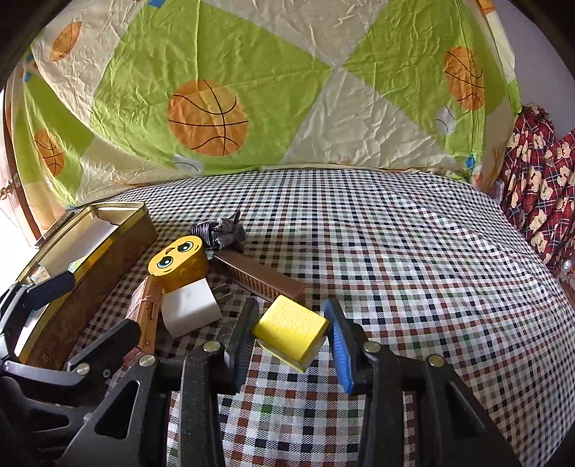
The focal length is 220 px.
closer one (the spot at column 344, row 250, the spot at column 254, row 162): The spot at column 344, row 250.
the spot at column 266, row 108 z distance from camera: 32.8 cm.
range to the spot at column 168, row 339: 15.1 cm.
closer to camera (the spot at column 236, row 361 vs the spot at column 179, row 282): The spot at column 236, row 361.
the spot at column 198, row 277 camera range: 19.5 cm.
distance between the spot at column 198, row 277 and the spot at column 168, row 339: 6.6 cm.
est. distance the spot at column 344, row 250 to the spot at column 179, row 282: 16.7 cm.
